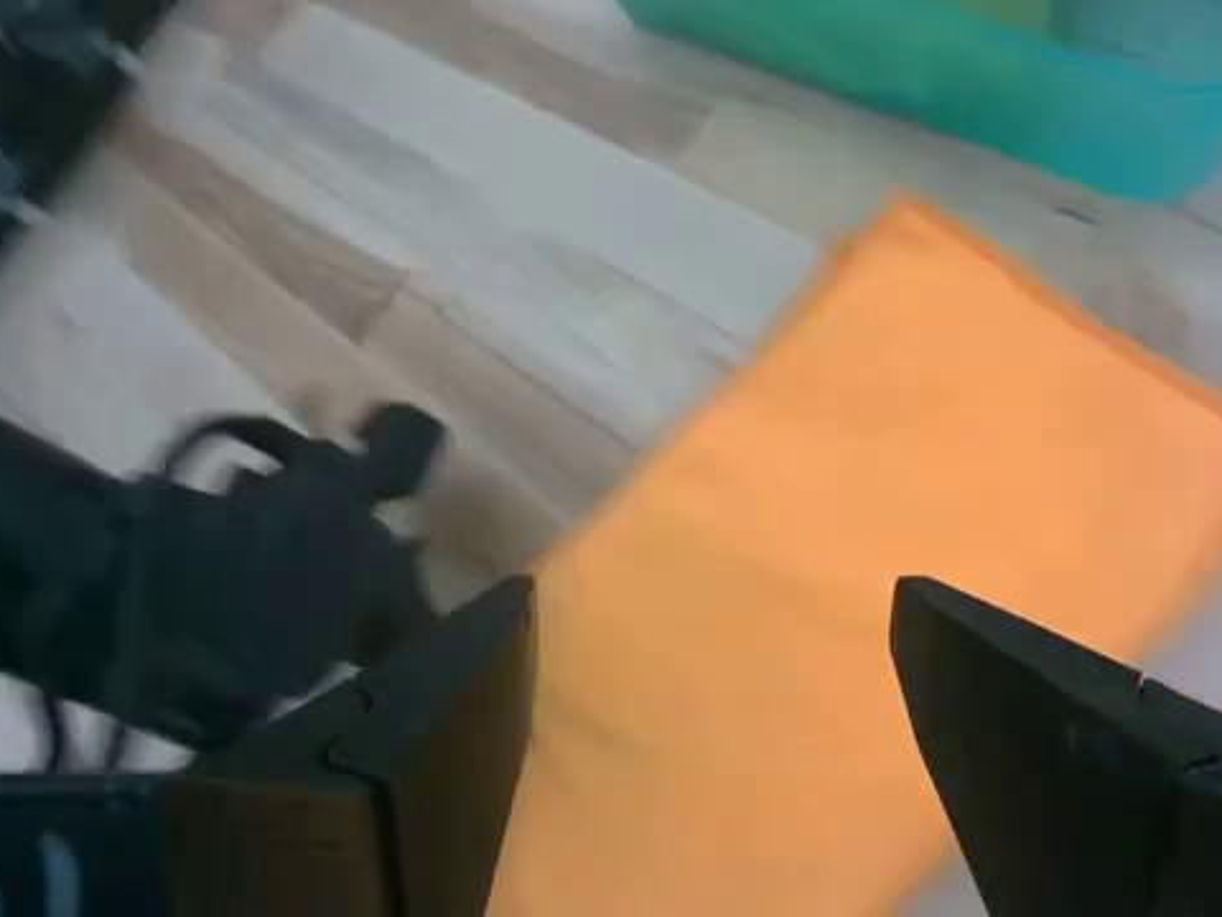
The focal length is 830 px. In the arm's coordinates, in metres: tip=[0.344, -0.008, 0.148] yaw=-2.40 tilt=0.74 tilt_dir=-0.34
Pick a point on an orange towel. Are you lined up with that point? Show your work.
Orange towel: at (953, 441)
Spot straight below the gripper: (868, 656)
Error right in the picture ≈ 0.030 m
Error up in the picture ≈ 0.064 m
Picture right, in the arm's axes = (cos(yaw), sin(yaw)) = (cos(-2.40), sin(-2.40)) = (-0.737, -0.675)
Picture up, in the arm's axes = (-sin(yaw), cos(yaw)) = (0.675, -0.737)
Move = error right × picture right + error up × picture up = 0.030 × (-0.737, -0.675) + 0.064 × (0.675, -0.737) = (0.021, -0.067) m
Goal = tip + move = (0.344, -0.008) + (0.021, -0.067) = (0.365, -0.075) m
Distance to move = √(0.021² + (-0.067)²) = 0.070 m
Lined up (within 0.02 m)? 0.070 ≥ 0.02, so no
